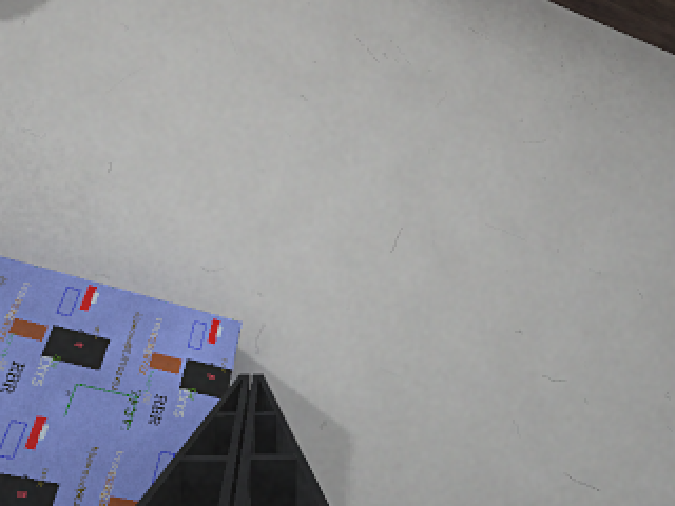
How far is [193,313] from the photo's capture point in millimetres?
202

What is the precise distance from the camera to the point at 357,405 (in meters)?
0.25

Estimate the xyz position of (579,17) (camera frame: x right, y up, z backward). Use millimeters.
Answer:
(261, 259, -573)

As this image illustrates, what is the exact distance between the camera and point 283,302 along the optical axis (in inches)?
9.99

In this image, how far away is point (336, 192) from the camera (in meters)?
0.30

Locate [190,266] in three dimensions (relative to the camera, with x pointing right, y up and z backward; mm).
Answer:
(-75, -7, -240)

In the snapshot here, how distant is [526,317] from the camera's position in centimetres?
32.5

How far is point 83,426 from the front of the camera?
165 millimetres

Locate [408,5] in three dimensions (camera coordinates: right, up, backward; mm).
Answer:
(59, 218, -440)

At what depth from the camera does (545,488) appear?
0.27 meters

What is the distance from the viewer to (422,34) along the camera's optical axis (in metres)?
0.43

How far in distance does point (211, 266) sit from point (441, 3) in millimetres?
361

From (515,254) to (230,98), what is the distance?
0.710 ft

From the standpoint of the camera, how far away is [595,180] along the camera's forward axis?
1.421ft
